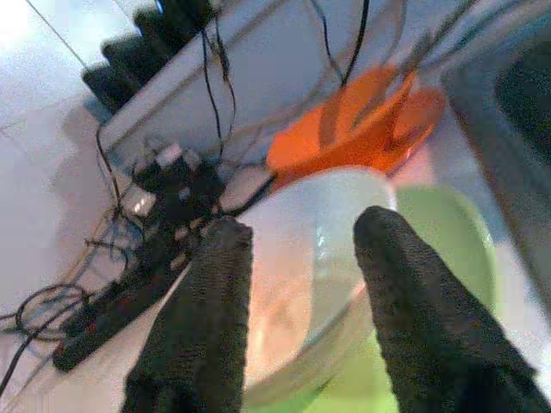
* **greater camera distance (the spot at 292,236, the spot at 281,117):** The spot at 281,117
* **the spot at 126,144 camera depth:** 71.8 cm
* **depth to the spot at 253,161:** 62.3 cm
